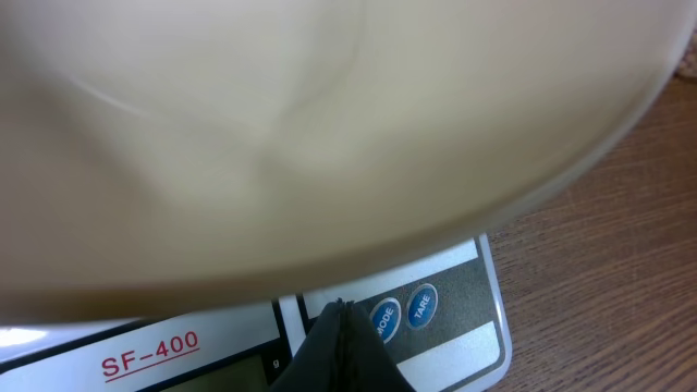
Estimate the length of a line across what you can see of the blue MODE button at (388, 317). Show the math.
Real size ~ 1.2 cm
Edges: (380, 301), (395, 332)
Size in pixels = sqrt((395 - 380)**2 + (332 - 301)**2) = 34 px
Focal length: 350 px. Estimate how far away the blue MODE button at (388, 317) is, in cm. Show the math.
Depth = focal length * real size / size in pixels = 350 * 1.2 / 34 = 12.4 cm
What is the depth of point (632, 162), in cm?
19.3
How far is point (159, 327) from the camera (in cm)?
9.0
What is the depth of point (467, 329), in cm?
12.3
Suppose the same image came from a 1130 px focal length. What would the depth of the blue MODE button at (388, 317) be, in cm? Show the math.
Depth = focal length * real size / size in pixels = 1130 * 1.2 / 34 = 39.9 cm
